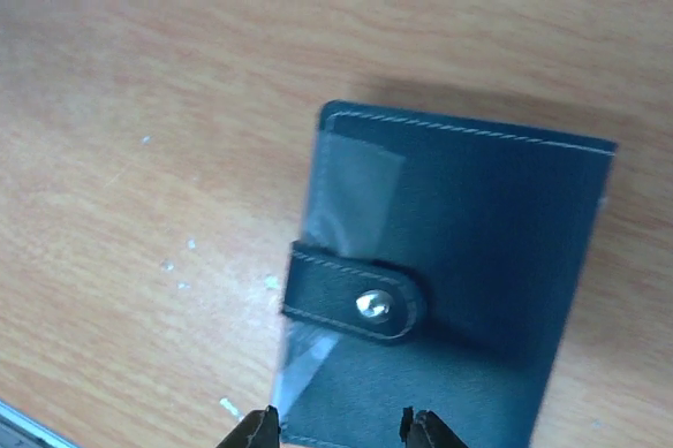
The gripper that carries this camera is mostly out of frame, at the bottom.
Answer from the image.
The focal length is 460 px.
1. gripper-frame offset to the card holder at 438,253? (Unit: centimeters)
right 2.5 cm, up 2.5 cm, forward 3.8 cm
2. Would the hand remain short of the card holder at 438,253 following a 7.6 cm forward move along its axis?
no
